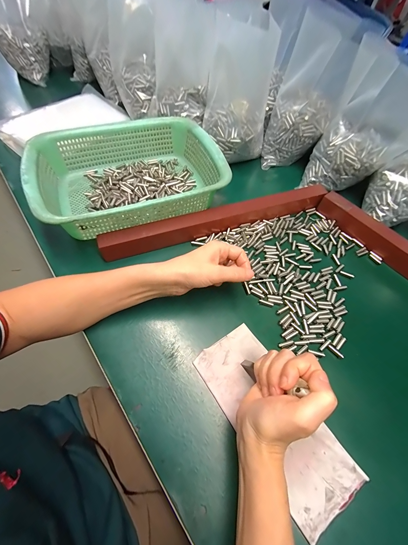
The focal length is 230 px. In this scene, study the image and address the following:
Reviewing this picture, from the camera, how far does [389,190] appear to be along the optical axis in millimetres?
385

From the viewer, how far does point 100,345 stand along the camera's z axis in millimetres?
297

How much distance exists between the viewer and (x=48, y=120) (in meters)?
0.537

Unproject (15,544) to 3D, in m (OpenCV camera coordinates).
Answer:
(-0.132, 0.191, 0.163)

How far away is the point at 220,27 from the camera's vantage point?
0.363m

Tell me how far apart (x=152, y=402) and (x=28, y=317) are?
172 millimetres

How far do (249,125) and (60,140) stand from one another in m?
0.347

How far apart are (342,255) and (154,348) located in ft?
1.096

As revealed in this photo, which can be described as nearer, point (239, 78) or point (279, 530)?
point (279, 530)

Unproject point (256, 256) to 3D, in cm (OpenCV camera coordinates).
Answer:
(8.6, -2.7, 38.1)

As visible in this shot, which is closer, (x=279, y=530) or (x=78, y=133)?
(x=279, y=530)

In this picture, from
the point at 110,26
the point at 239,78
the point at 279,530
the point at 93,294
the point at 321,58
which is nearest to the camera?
the point at 279,530

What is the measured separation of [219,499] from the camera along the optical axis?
0.227 meters

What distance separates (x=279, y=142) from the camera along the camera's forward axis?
1.549 ft

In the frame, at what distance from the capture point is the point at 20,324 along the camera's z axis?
263mm

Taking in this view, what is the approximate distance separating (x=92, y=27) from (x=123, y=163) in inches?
13.56

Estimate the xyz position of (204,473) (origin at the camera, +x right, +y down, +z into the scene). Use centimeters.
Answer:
(0.1, 20.4, 23.6)

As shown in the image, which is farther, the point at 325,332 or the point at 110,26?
the point at 110,26

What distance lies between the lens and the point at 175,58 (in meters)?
0.428

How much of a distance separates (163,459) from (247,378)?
0.401 feet

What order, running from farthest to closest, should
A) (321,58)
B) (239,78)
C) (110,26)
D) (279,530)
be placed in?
(110,26) → (239,78) → (321,58) → (279,530)

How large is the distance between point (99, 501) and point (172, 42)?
0.716 metres

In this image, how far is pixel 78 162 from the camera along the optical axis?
435 mm
